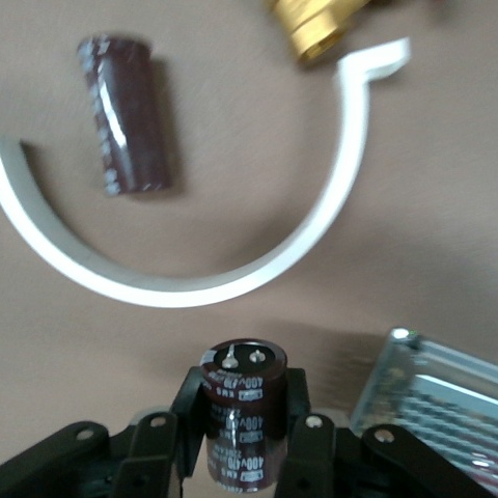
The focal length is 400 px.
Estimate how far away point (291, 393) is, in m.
0.138
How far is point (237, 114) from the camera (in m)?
0.185
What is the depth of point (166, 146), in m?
0.188
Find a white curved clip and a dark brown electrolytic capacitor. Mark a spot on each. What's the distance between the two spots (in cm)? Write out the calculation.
White curved clip: pixel (17, 192), depth ≈ 17.1 cm
Dark brown electrolytic capacitor: pixel (114, 61), depth ≈ 15.9 cm
Difference across the image ≈ 6.9 cm
Depth difference = 17.1 − 15.9 = 1.2 cm
Distance = √(difference across the image² + depth difference²) = √(6.9² + 1.2²) = 7.0 cm
